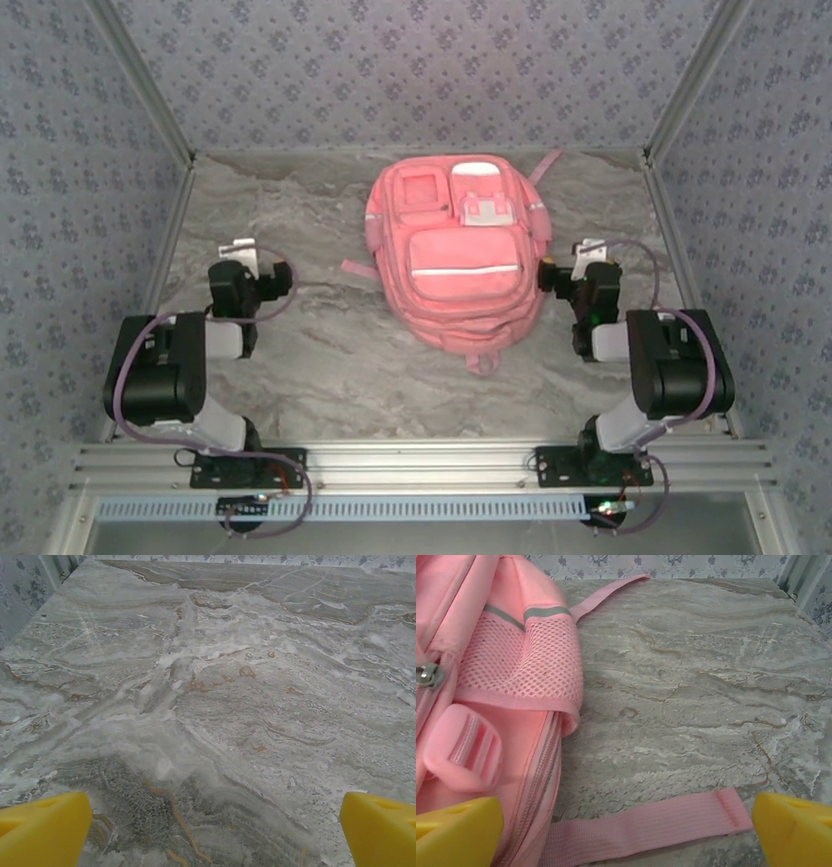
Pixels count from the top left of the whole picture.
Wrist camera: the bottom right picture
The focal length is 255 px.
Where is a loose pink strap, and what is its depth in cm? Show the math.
Pixel: (644, 825)
Edge pixels: (638, 806), (647, 850)
Size in pixels = √((647 - 638)² + (850 - 806)²) = 45 px
True size ≈ 2.5 cm
Depth = focal length × true size / size in pixels = 255 × 2.5 / 45 = 14.2 cm
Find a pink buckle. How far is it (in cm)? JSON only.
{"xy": [465, 749], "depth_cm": 10.6}
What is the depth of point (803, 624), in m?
0.300
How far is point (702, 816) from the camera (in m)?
0.153
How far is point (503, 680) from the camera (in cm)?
14.5
